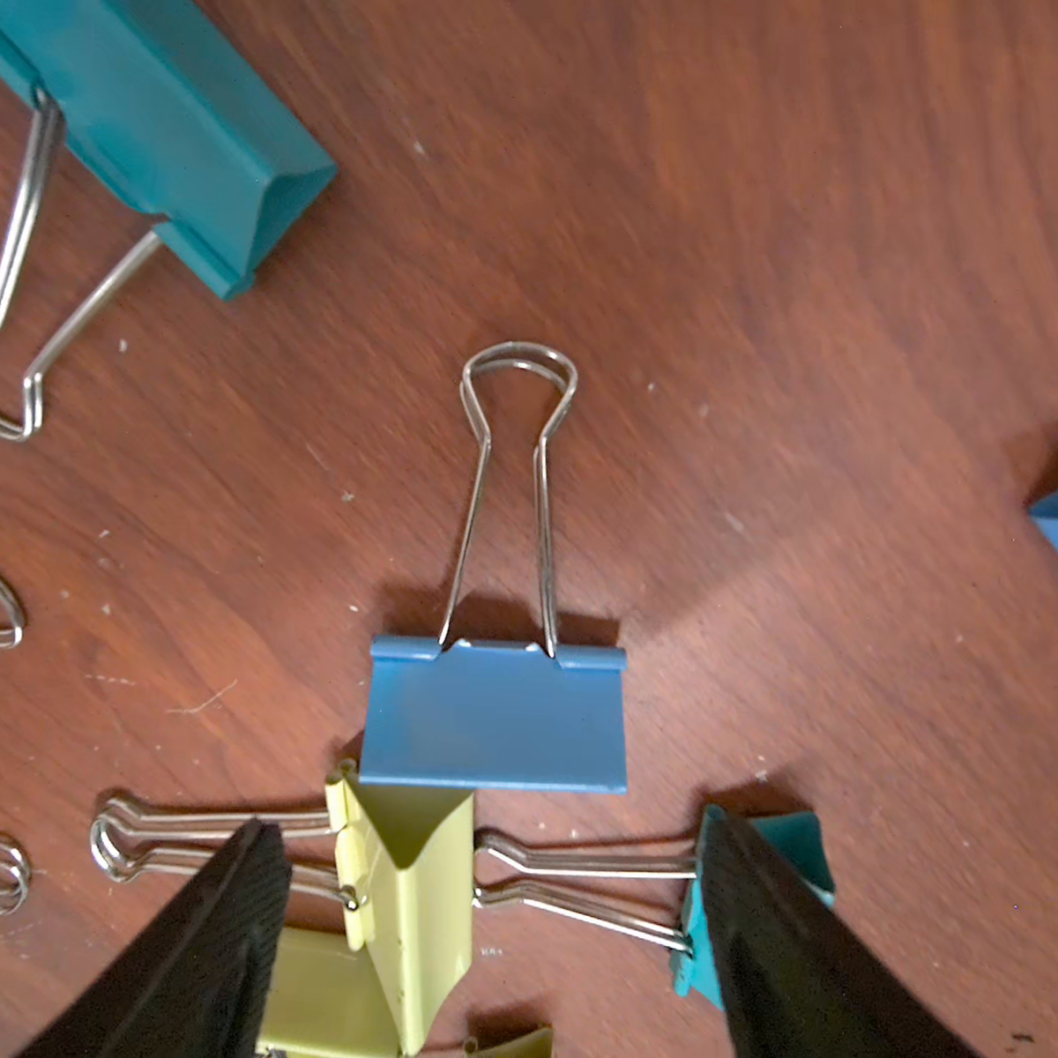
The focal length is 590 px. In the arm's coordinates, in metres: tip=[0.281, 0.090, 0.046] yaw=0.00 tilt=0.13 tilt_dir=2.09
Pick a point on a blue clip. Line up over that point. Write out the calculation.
Blue clip: pixel (480, 714)
Going straight down, the gripper lands at: (509, 773)
Offset right in the picture ≈ -0.006 m
Offset up in the picture ≈ 0.007 m
Picture right, in the arm's axes = (cos(yaw), sin(yaw)) = (cos(0.00), sin(0.00)) = (1.000, 0.000)
Picture up, in the arm's axes = (-sin(yaw), cos(yaw)) = (0.000, 1.000)
Move = offset right · picture right + offset up · picture up = -0.006 · (1.000, 0.000) + 0.007 · (0.000, 1.000) = (-0.006, 0.007) m
Target = tip + move = (0.281, 0.090) + (-0.006, 0.007) = (0.275, 0.097) m
Distance to move = √((-0.006)² + 0.007²) = 0.009 m
Lined up before the move (within 0.02 m)? 0.009 < 0.02, so yes
